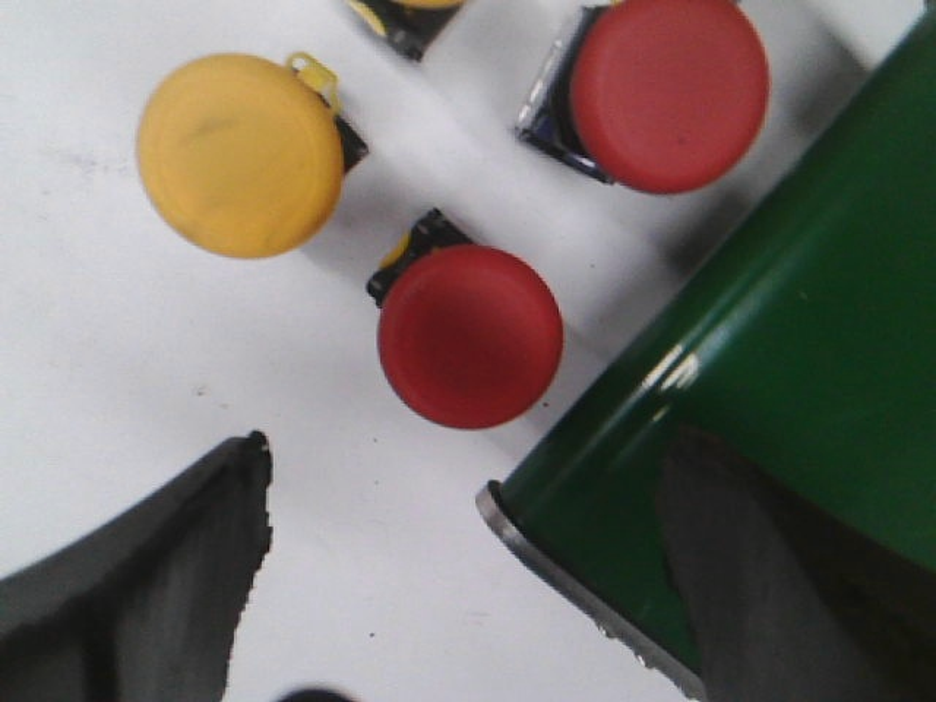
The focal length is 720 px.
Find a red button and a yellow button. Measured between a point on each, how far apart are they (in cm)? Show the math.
Red button: at (670, 76), depth ≈ 13.7 cm
Yellow button: at (239, 142), depth ≈ 13.6 cm
Offset in the image plane ≈ 8.3 cm
Depth offset = 13.7 − 13.6 = 0.1 cm
Straight-line distance = √(offset in the image plane² + depth offset²) = √(8.3² + 0.1²) = 8.3 cm
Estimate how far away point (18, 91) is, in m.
0.197
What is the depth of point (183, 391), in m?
0.219
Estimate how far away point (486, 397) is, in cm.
14.8
